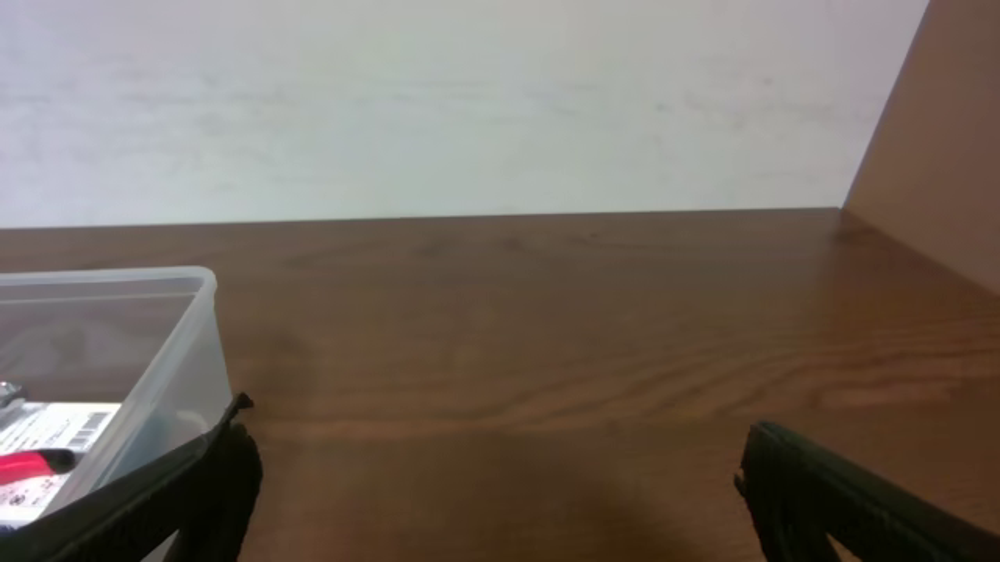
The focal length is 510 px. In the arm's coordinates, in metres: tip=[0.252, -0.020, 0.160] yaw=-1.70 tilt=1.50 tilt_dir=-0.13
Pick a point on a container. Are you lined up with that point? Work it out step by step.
Container: at (172, 352)
Spot straight below the gripper: below the image
Error right in the image ≈ -0.154 m
Error up in the image ≈ 0.124 m
Image right, in the arm's axes = (cos(yaw), sin(yaw)) = (cos(-1.70), sin(-1.70)) = (-0.129, -0.992)
Image up, in the arm's axes = (-sin(yaw), cos(yaw)) = (0.992, -0.129)
Move = error right × image right + error up × image up = -0.154 × (-0.129, -0.992) + 0.124 × (0.992, -0.129) = (0.143, 0.137) m
New position = tip + move = (0.252, -0.020) + (0.143, 0.137) = (0.395, 0.117) m
Length of the move = √(0.143² + 0.137²) = 0.198 m
Lined up (within 0.02 m)? 0.198 ≥ 0.02, so no
